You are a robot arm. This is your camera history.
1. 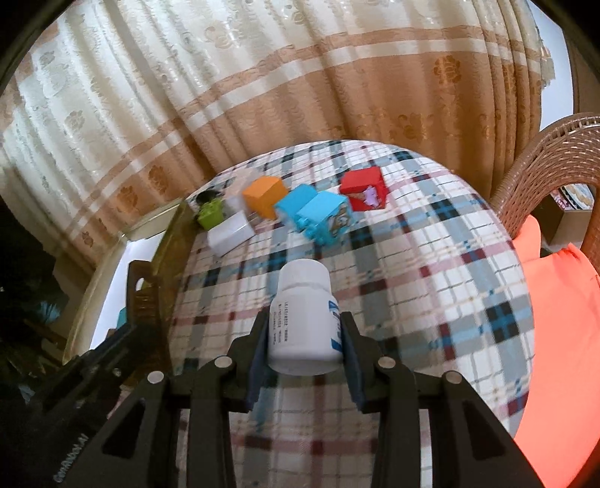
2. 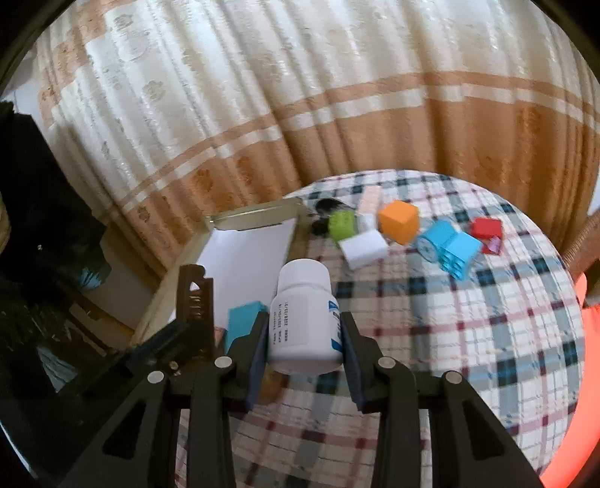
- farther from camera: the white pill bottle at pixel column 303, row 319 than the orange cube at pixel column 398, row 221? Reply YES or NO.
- NO.
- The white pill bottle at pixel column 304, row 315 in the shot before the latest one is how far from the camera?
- Approx. 9.9 centimeters.
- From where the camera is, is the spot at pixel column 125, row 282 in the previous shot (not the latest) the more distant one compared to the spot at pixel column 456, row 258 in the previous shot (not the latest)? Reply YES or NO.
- YES.
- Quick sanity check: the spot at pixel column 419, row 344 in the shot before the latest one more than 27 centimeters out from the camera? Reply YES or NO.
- NO.
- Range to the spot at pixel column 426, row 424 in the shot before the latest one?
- Approx. 8.7 centimeters.
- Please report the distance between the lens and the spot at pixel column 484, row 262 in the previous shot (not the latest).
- Approx. 12.9 centimeters.
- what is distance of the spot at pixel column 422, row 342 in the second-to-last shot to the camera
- Approx. 12.0 centimeters.
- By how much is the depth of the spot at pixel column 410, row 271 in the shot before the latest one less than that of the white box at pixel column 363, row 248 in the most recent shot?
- 11.0 centimeters.
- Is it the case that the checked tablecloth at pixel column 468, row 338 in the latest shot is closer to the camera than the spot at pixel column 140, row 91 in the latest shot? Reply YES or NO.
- YES.
